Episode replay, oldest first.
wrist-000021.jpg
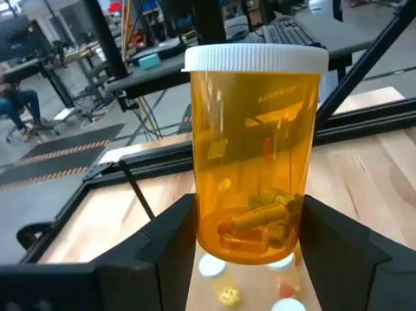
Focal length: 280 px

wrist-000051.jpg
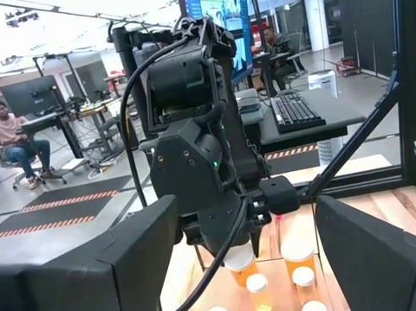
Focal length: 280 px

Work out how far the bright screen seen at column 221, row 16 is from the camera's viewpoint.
1020 mm
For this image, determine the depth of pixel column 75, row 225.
2837 mm
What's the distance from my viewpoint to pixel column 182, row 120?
279 mm
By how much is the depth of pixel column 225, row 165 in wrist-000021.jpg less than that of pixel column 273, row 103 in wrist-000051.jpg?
1133 mm
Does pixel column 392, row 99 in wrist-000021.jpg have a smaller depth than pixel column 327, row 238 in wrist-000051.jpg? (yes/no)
No
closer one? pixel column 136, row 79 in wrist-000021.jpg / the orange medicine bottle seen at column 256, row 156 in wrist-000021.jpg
The orange medicine bottle seen at column 256, row 156 in wrist-000021.jpg
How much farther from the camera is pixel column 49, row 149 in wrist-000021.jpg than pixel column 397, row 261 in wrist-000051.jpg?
3569 mm
